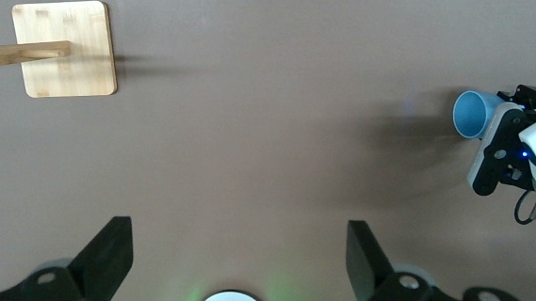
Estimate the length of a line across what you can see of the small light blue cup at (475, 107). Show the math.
Actual span ~ 7.8 cm
Endpoints: (460, 133), (485, 92)
Span in pixels = sqrt((485 - 460)**2 + (133 - 92)**2) = 48 px
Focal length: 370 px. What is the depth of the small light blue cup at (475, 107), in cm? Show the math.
Depth = focal length * actual span / span in pixels = 370 * 7.8 / 48 = 60.1 cm
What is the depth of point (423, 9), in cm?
60.0
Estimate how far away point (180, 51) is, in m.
0.626
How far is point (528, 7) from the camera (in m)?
0.595
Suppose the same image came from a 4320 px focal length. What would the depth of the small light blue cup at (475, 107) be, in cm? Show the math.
Depth = focal length * actual span / span in pixels = 4320 * 7.8 / 48 = 702.0 cm
